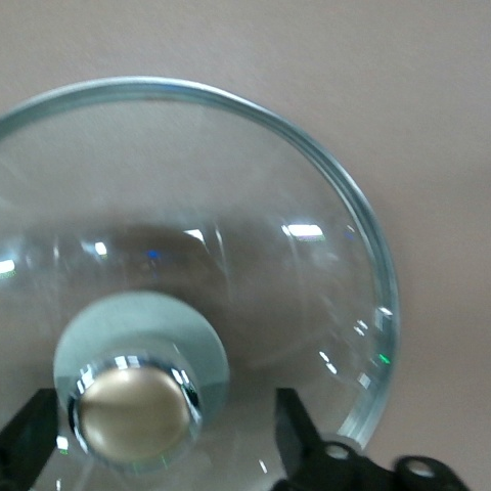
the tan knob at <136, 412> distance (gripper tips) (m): 0.03
